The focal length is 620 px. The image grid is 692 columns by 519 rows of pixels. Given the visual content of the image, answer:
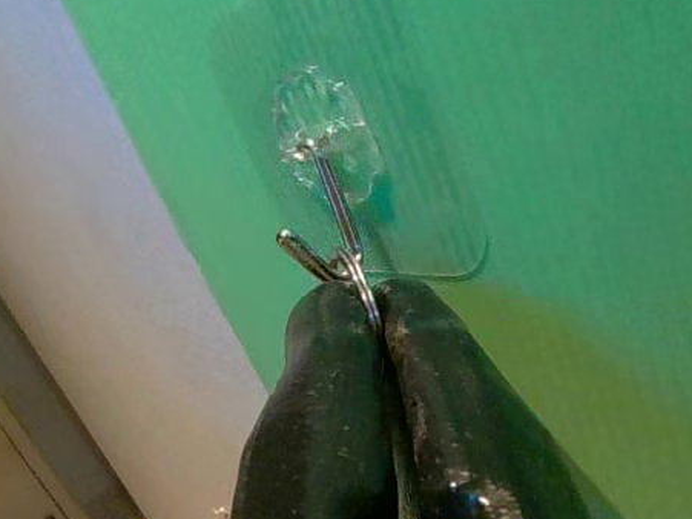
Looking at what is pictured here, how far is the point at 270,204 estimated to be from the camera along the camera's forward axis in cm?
14.2

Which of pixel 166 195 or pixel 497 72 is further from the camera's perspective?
pixel 166 195

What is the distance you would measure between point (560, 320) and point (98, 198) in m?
0.199

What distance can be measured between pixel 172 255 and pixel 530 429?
0.538 feet

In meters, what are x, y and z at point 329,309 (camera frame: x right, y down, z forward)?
(-0.003, 0.008, 0.096)

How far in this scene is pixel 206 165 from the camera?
155 millimetres

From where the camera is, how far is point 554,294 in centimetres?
9.8

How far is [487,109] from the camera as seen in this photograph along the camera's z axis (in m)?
0.090

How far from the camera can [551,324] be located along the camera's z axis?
10.2cm

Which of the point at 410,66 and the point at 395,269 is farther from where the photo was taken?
the point at 395,269

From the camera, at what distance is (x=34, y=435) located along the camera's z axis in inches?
39.29

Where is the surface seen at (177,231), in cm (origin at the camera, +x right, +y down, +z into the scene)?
(-5.4, -0.9, 19.9)

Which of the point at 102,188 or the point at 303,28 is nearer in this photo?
the point at 303,28

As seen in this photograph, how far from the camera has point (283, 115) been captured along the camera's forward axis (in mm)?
119

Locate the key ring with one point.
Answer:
(353, 267)

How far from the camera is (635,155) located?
8.0cm

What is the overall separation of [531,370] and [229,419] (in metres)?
0.187

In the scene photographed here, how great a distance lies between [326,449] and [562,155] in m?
0.051
